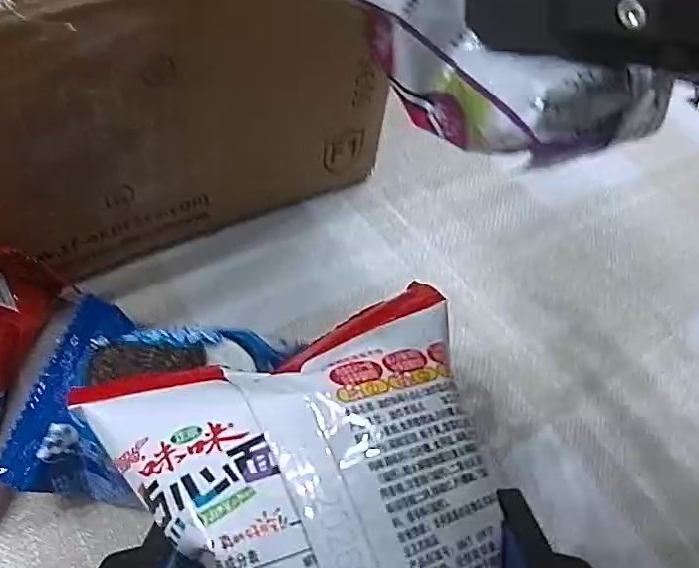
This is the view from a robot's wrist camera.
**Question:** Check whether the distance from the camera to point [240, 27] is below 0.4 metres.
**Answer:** Yep.

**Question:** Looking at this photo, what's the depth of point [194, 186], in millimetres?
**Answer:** 219 millimetres.

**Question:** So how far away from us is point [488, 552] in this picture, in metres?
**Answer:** 0.102 metres.

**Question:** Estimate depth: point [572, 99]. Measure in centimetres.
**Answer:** 11.8 centimetres.

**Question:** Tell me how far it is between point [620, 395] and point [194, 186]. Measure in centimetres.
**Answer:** 17.0 centimetres.

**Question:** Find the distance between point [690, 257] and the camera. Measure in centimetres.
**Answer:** 26.0 centimetres.

